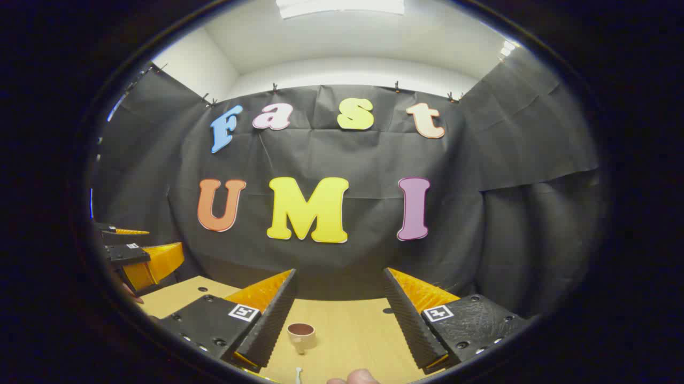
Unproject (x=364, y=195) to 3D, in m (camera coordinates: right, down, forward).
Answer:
(0.098, 0.015, 0.728)

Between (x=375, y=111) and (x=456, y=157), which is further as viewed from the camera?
(x=375, y=111)

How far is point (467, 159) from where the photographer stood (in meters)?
0.709

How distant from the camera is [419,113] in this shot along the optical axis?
32.10 inches

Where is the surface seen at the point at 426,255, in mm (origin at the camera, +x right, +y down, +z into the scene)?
(389, 326, 669)

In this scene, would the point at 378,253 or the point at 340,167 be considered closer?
the point at 378,253

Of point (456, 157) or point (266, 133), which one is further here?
point (266, 133)

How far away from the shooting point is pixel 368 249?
666 mm

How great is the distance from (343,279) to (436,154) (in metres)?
0.796

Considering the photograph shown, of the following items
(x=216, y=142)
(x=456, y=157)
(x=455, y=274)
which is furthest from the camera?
(x=216, y=142)

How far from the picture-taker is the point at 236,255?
63.6 cm

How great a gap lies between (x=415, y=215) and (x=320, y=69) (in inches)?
59.28

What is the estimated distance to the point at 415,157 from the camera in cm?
76.0

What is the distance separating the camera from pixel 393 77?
104.0 centimetres

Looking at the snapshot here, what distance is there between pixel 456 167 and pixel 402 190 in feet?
1.130

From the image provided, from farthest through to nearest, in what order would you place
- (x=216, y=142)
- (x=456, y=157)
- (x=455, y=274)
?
(x=216, y=142) → (x=456, y=157) → (x=455, y=274)

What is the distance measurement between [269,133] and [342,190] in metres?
0.536

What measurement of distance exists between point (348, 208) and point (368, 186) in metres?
0.139

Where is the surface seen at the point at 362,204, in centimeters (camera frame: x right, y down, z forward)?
(8.6, 5.9, 71.8)

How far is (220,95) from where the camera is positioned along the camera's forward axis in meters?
1.126

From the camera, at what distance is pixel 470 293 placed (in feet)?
1.839

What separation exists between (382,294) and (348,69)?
71.84 inches

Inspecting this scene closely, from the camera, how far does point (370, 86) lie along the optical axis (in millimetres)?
923
